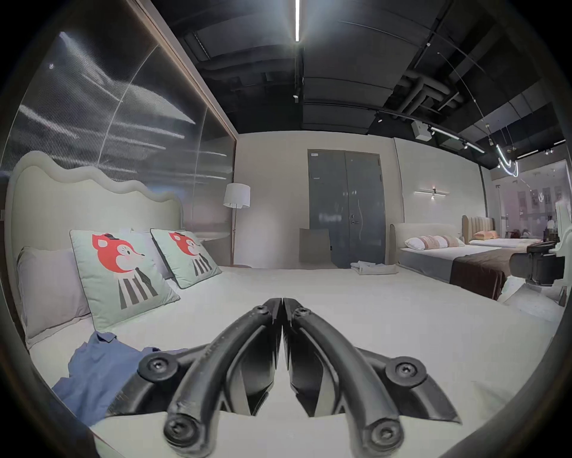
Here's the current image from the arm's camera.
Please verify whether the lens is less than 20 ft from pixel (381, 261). yes
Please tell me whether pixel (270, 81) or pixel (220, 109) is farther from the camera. It would be pixel (270, 81).
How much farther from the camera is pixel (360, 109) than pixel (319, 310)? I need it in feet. That's about 5.2 ft.
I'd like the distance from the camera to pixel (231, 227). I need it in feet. 9.5 ft from the camera.
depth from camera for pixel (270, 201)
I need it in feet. Pixel (270, 201) sits about 9.6 ft away.
